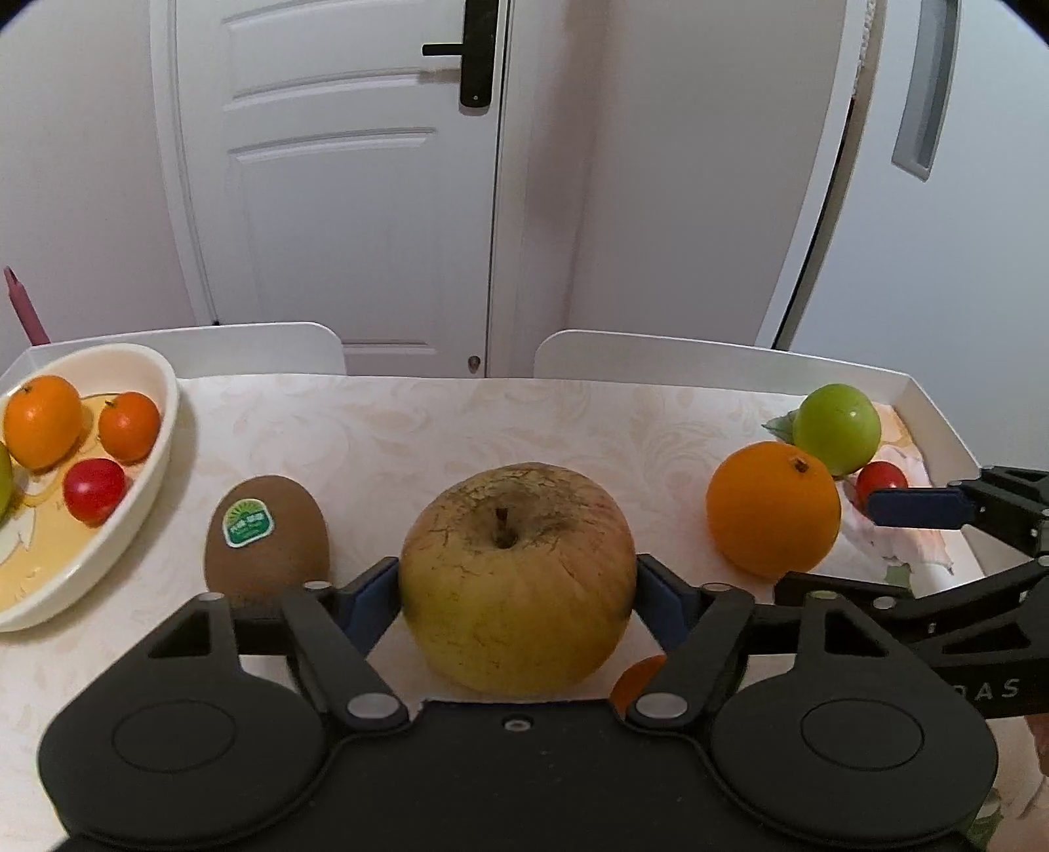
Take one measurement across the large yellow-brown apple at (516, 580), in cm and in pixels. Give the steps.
Physical size: about 6.2 cm
Endpoints: (401, 594), (635, 566)
Size in pixels = sqrt((635 - 401)^2 + (594 - 566)^2) = 236 px
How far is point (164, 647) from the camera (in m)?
0.068
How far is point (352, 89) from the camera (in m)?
0.776
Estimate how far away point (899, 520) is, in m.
0.177
